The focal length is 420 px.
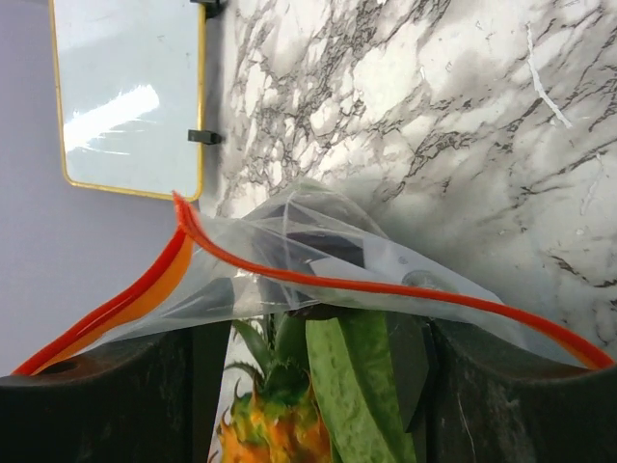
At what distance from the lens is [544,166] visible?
14.7 centimetres

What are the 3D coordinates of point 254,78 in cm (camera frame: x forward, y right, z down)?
(40.1, -5.1, -14.5)

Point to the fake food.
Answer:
(303, 406)

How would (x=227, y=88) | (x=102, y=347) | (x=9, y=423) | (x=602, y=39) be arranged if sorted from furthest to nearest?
(x=227, y=88), (x=602, y=39), (x=102, y=347), (x=9, y=423)

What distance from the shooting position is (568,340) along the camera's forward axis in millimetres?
129

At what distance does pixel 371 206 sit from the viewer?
24.2 centimetres

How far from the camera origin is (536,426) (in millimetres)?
51

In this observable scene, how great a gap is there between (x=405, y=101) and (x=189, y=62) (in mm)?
351

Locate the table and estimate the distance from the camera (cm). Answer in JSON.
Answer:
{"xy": [496, 116], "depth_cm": 16.4}

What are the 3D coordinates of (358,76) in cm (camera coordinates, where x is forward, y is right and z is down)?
(24.8, 3.0, -9.2)

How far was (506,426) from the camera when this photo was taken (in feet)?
0.18

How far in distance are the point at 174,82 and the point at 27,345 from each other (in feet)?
1.24

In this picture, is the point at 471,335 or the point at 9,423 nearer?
the point at 9,423

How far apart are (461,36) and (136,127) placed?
0.44m

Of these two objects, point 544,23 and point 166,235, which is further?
point 166,235

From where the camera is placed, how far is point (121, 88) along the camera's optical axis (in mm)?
514

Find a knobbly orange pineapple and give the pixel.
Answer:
[269,435]

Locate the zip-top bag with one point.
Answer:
(322, 232)

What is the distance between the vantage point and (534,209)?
151mm

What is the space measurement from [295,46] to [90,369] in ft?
0.98

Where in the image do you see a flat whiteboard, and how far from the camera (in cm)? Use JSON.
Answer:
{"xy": [124, 96], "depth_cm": 51.5}

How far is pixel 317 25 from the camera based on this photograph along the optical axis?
11.31 inches
